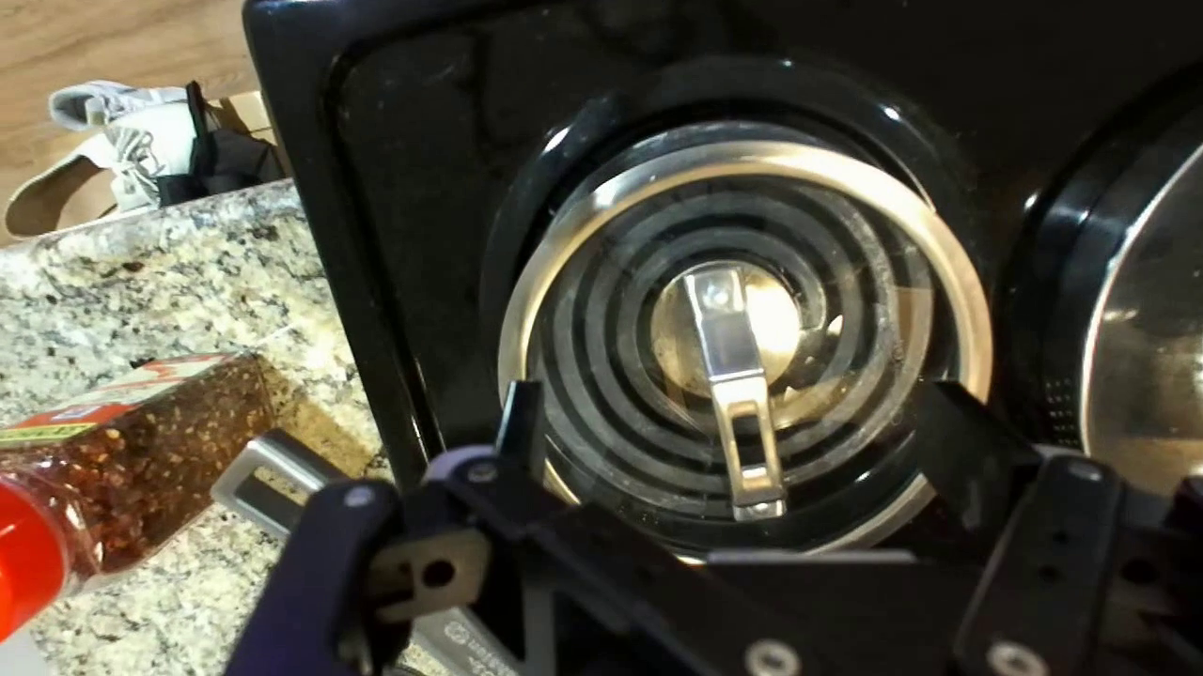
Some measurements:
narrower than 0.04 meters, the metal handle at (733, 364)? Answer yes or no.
Yes
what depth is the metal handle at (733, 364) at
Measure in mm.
227 millimeters
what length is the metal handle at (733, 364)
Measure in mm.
92 millimeters
